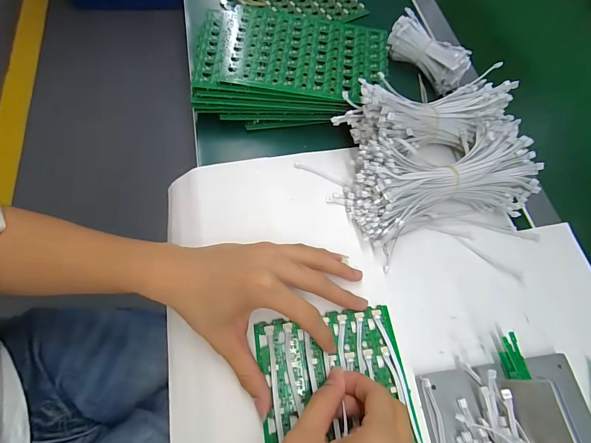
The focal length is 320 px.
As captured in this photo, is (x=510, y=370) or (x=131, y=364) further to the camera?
(x=131, y=364)

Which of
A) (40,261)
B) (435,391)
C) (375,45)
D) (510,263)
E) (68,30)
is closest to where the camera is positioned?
(435,391)

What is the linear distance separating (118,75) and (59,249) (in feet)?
5.263

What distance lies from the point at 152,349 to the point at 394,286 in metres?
0.298

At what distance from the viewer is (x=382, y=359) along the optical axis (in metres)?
0.276

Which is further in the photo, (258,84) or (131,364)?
(131,364)

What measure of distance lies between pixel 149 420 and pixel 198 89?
1.150 ft

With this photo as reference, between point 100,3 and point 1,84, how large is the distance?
2.764 feet

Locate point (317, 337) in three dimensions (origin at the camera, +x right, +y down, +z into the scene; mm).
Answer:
(18, 93, 258)

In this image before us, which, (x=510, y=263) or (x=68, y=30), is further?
(x=68, y=30)

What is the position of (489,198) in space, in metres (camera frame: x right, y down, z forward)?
(0.199, -0.023, 0.333)

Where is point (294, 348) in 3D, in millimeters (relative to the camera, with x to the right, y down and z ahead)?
(-1, 108, 275)

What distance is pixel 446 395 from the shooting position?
0.265m

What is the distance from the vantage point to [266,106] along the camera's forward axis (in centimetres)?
35.6

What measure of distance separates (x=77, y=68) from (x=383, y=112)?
6.112ft

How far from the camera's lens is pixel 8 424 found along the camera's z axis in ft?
0.970

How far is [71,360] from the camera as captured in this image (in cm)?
36.4

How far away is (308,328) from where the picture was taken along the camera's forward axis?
0.248 metres

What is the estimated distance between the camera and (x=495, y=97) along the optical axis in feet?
1.132

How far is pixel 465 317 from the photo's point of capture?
0.996 ft

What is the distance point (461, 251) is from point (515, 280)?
0.056 m

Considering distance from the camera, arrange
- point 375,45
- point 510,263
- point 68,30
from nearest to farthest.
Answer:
point 510,263 → point 375,45 → point 68,30

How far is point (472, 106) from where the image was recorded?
34.8cm
